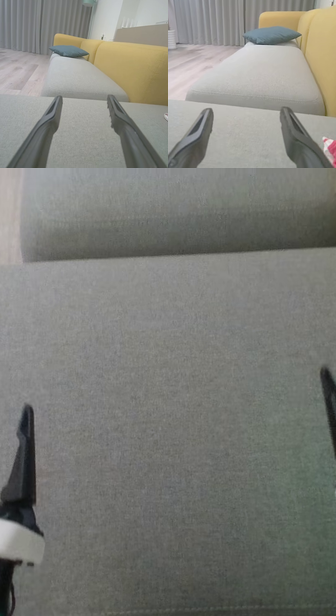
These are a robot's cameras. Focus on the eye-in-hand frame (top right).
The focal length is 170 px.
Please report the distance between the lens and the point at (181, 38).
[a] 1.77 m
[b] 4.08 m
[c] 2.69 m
[b] 4.08 m
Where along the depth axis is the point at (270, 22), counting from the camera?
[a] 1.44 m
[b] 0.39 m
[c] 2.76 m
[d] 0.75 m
[c] 2.76 m
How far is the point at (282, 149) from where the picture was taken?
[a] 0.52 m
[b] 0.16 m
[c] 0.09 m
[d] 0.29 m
[d] 0.29 m
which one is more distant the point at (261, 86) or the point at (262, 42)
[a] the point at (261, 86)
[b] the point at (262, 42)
[b] the point at (262, 42)
